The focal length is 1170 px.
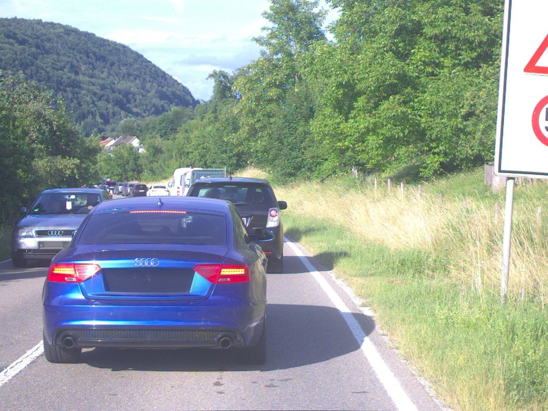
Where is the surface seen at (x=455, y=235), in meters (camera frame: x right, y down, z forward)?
(3.50, 0.58, 22.72)

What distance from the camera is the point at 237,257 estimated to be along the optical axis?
8.96m

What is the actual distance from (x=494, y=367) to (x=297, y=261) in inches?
547

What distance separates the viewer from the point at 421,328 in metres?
11.7

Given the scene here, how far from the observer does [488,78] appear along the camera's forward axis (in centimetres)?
4868

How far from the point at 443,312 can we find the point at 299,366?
292cm

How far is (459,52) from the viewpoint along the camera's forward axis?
162 feet

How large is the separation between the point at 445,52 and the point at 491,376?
41603 mm

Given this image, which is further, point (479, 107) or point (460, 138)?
point (460, 138)

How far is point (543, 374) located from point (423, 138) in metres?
39.4

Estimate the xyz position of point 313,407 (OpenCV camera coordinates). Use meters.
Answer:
(0.27, 1.39, 8.12)

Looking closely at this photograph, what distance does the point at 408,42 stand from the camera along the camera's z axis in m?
49.5

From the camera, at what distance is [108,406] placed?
318 inches

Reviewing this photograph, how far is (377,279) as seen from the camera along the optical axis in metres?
17.9

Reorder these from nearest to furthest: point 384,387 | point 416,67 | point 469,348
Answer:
1. point 384,387
2. point 469,348
3. point 416,67

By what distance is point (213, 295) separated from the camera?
881 centimetres

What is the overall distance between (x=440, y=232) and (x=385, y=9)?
26.6 meters

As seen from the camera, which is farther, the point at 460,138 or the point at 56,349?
the point at 460,138

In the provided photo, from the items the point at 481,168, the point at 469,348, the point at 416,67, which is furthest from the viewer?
the point at 481,168

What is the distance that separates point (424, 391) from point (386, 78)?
1521 inches

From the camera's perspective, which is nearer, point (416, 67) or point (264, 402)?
point (264, 402)

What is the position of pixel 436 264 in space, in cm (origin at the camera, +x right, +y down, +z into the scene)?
(271, 99, 1961)

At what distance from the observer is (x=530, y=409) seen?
25.7ft
